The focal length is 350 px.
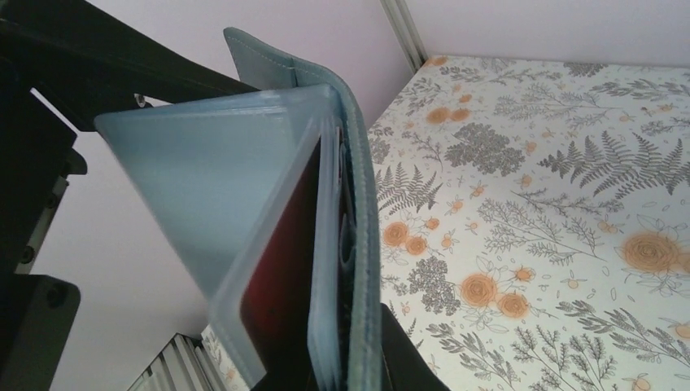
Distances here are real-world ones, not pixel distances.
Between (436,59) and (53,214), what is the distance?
2.360 ft

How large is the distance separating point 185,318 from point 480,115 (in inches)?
24.55

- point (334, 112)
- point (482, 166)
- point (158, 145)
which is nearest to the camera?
point (334, 112)

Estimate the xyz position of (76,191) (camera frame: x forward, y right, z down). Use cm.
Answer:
(45.9, -35.9, -0.9)

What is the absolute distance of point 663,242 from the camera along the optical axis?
1.150 ft

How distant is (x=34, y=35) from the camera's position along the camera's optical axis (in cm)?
8.7

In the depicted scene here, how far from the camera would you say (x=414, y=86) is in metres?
0.700

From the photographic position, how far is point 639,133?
424 mm

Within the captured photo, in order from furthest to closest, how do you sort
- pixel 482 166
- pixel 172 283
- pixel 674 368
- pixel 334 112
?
pixel 172 283 > pixel 482 166 > pixel 674 368 > pixel 334 112

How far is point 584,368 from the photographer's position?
0.325 metres

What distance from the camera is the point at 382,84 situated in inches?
28.74

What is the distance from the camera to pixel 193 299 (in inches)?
24.60

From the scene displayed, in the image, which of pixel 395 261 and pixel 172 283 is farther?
pixel 172 283

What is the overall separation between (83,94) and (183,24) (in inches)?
17.59

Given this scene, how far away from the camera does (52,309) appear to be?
0.107 meters

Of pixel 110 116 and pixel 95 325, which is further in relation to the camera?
pixel 95 325

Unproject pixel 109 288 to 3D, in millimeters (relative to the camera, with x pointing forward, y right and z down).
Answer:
(530, -363, 138)

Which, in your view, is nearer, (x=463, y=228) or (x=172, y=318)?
(x=463, y=228)

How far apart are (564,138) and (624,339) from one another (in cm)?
26.1

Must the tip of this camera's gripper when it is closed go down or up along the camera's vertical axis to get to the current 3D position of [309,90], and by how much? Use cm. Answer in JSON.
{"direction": "up", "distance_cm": 6.3}

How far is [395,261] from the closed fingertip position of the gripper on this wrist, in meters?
0.409

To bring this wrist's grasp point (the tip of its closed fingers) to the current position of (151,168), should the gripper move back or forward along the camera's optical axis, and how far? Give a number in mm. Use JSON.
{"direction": "forward", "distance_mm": 23}

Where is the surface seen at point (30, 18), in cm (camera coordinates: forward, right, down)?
(8.7, -7.9, -4.5)

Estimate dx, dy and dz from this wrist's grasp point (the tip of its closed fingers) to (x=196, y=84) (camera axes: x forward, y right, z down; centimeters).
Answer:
(0.2, -4.4, -6.6)

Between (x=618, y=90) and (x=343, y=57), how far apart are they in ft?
1.418

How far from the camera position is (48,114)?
0.115m

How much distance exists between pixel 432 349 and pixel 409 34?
73.9cm
